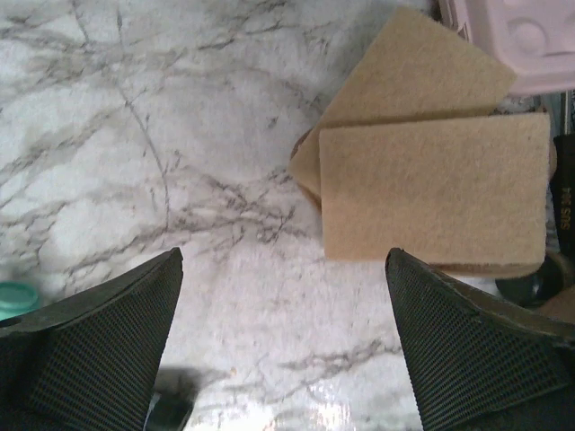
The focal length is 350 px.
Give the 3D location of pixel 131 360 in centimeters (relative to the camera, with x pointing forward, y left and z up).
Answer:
(10.2, 4.6, -4.2)

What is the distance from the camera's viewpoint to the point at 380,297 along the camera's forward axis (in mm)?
289

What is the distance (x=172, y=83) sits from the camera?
11.30 inches

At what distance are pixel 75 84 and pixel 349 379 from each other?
1.059ft

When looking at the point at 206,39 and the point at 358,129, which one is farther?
the point at 206,39

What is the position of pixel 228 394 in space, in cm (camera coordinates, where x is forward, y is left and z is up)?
(27.3, 4.7, -13.8)

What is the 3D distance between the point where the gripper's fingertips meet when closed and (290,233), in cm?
13.8

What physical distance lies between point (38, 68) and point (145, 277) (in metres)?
0.27

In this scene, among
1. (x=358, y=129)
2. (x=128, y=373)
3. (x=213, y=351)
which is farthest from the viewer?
(x=213, y=351)

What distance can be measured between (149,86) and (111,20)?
6.4 centimetres

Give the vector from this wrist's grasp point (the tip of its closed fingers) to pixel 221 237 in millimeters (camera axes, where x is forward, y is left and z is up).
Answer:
(132, 48, 2)

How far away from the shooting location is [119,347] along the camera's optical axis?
3.74 inches

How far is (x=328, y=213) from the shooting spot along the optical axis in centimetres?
26.4

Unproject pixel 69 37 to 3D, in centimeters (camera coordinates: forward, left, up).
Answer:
(28.2, 17.8, 14.6)

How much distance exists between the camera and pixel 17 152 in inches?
10.68

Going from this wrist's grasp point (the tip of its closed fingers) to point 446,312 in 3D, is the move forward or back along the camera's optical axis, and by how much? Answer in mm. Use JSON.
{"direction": "back", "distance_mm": 58}

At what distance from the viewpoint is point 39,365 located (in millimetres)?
65

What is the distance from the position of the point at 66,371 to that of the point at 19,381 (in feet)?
0.04

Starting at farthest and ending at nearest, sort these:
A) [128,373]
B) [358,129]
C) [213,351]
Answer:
[213,351]
[358,129]
[128,373]

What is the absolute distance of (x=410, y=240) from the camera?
25.4 cm

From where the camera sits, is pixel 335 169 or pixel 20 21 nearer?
pixel 335 169

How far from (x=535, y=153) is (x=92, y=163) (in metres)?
0.32

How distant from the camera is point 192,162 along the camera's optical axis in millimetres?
284

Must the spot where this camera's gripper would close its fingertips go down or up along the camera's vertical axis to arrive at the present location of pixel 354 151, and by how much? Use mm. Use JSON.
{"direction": "up", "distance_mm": 66}

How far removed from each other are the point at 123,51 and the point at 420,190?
258 millimetres

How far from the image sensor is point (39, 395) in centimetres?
6.5
